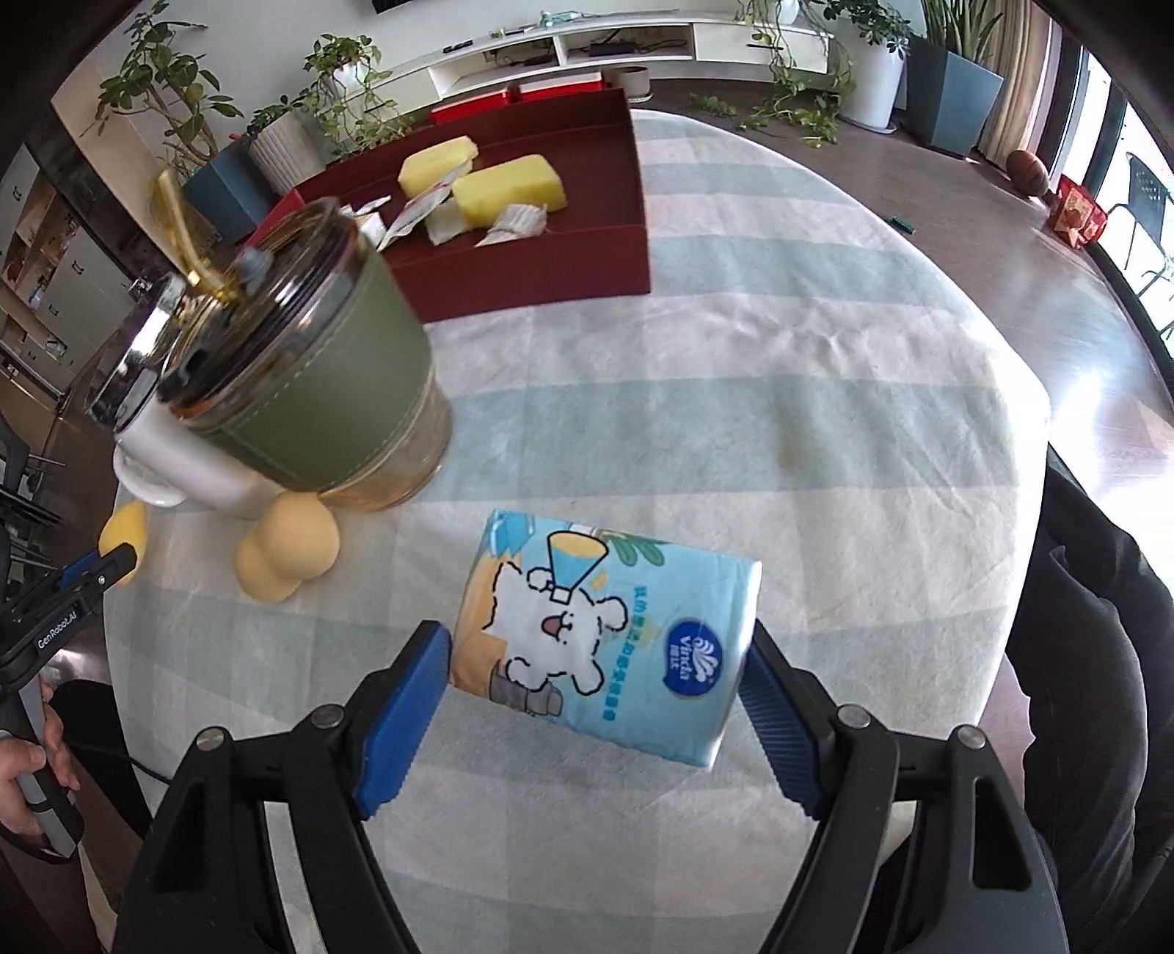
> Which way does the green-sleeved cup need to move, left or right, to be horizontally centred in the photo?
1. right
2. left
1
> Where is the blue tissue pack relative to the green-sleeved cup in the image, left or right?
1. right
2. left
1
> In this wrist-camera shot, is the tray near (542, 265) to the right or the left of the green-sleeved cup?
1. left
2. right
2
> Looking at the gripper camera image, is the blue tissue pack narrower than 1 inch?
1. Yes
2. No
2
> If a person carried the tray near (542, 265) to the blue tissue pack, would they be moving it farther from the camera or closer to the camera?
1. closer
2. farther
1
